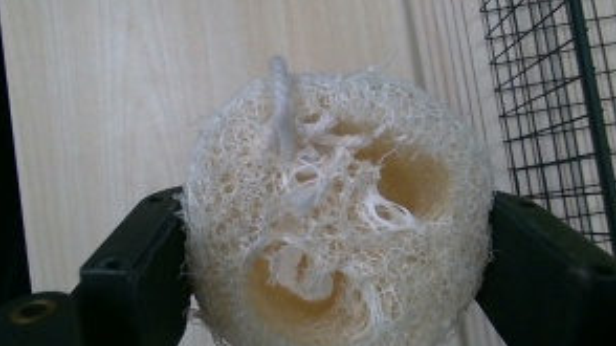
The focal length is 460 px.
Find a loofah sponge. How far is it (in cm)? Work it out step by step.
Position in the image: (336, 200)
Edges: (185, 211), (486, 250)
Span in pixels = sqrt((486 - 185)**2 + (250 - 211)**2) = 304 px
Actual span ~ 5.0 cm
Distance = focal length * actual span / span in pixels = 460 * 5.0 / 304 = 7.6 cm
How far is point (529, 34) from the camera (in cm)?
22.2
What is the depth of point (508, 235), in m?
0.079
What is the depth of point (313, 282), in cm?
7.2
